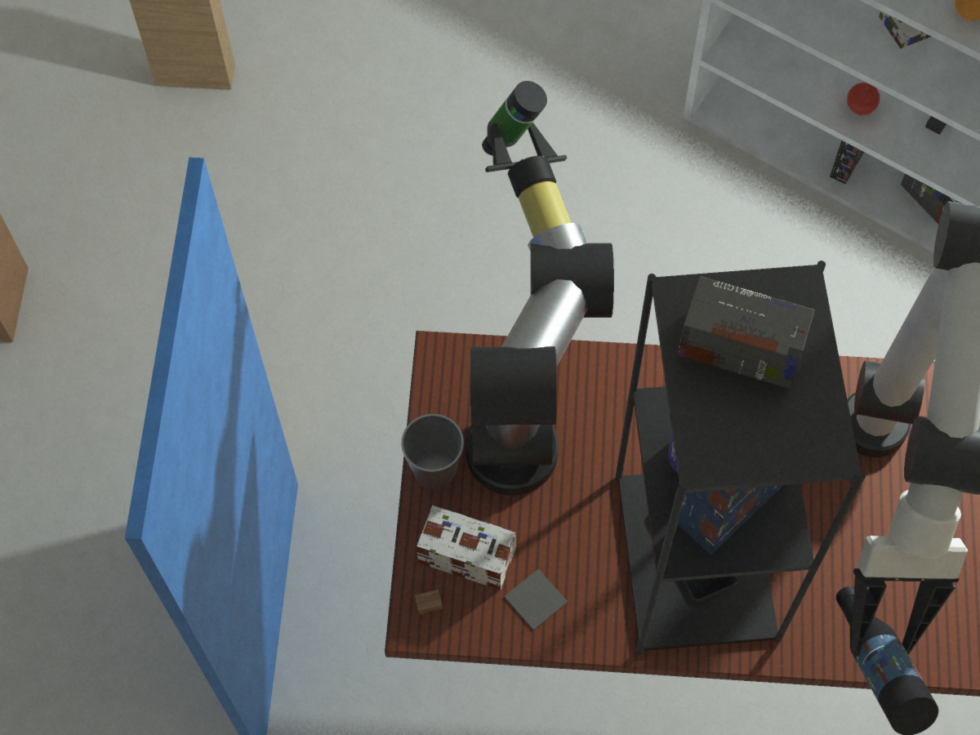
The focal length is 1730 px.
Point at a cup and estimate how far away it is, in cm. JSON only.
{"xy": [433, 449], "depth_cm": 257.5}
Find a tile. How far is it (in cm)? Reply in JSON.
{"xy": [536, 599], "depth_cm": 248.0}
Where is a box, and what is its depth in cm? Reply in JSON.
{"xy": [745, 331], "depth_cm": 187.6}
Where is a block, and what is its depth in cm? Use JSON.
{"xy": [428, 602], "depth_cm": 246.4}
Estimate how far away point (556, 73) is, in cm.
373.9
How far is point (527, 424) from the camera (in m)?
2.319
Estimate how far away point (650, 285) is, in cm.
200.0
